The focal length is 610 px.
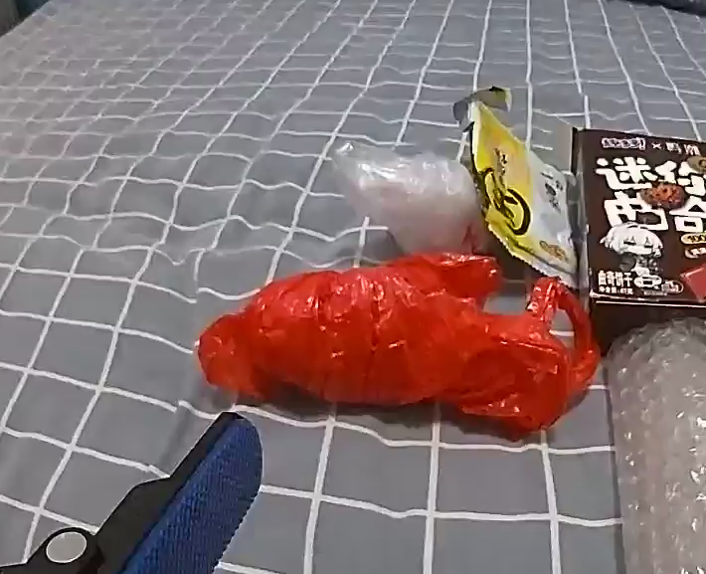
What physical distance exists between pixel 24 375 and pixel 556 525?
0.279 m

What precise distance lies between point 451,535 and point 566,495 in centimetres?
5.0

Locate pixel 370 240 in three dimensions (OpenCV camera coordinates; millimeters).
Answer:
(10, -28, 363)

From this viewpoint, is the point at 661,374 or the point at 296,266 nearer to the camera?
the point at 661,374

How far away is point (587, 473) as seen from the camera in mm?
238

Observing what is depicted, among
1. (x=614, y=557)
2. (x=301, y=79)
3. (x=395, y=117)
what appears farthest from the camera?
(x=301, y=79)

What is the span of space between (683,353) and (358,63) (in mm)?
450

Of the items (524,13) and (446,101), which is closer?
(446,101)

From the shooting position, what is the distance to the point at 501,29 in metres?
0.645

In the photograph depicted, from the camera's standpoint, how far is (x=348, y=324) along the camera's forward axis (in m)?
0.251

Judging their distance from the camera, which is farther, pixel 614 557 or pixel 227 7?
pixel 227 7

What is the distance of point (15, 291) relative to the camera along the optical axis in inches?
13.78

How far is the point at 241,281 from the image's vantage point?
343 millimetres

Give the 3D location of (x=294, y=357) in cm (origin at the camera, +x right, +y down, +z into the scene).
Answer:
(-2.5, 2.9, 25.5)

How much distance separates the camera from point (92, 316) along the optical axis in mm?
331

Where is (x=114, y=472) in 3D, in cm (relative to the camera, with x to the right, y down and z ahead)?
(-11.5, 8.5, 26.3)

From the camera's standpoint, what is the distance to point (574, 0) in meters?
0.721

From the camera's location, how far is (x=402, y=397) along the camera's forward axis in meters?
0.261

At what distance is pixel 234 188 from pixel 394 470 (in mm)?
238

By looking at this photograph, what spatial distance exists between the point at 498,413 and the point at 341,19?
58.4cm

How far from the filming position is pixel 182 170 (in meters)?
0.440

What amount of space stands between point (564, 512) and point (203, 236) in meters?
0.265

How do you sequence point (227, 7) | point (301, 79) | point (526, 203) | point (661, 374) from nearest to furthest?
point (661, 374) → point (526, 203) → point (301, 79) → point (227, 7)
